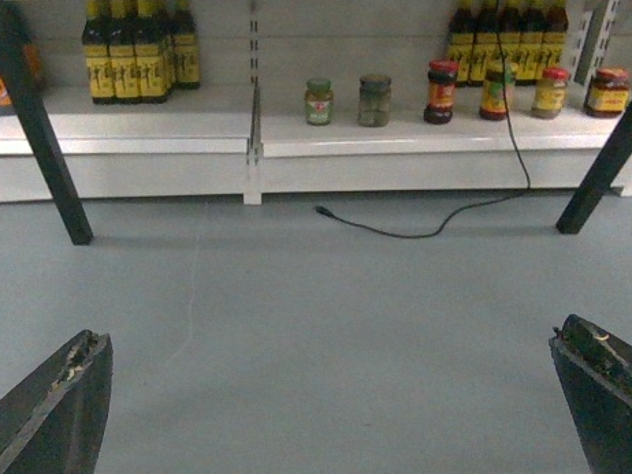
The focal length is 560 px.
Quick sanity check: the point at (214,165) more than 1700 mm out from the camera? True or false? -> False
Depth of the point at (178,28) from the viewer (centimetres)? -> 133 cm
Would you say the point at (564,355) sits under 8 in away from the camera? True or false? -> True
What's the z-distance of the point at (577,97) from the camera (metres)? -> 1.44 m
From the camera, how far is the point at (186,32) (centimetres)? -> 134 cm
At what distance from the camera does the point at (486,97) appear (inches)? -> 50 in
